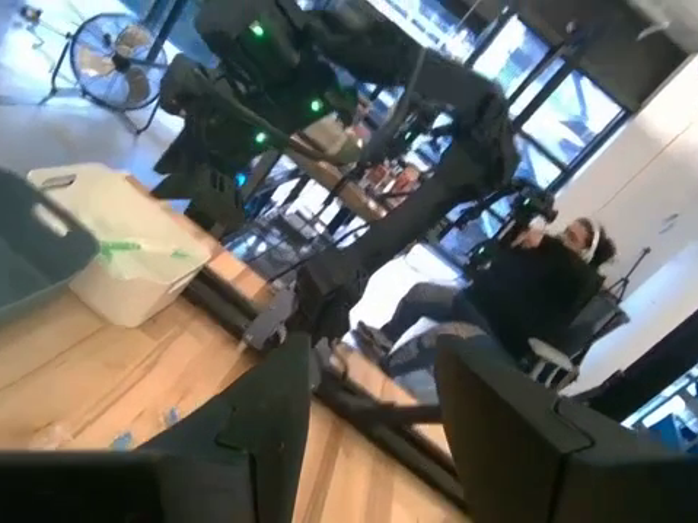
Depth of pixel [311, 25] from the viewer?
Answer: Roughly 0.39 m from the viewpoint.
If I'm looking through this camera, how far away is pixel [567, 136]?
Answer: It's 4.05 m away.
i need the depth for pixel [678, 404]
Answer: Approximately 3.81 m.
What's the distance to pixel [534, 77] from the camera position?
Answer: Pixel [534, 77] sits about 4.01 m away.
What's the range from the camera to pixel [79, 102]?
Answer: Pixel [79, 102] sits about 2.76 m away.
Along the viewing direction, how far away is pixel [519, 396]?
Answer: Depth: 0.07 m.
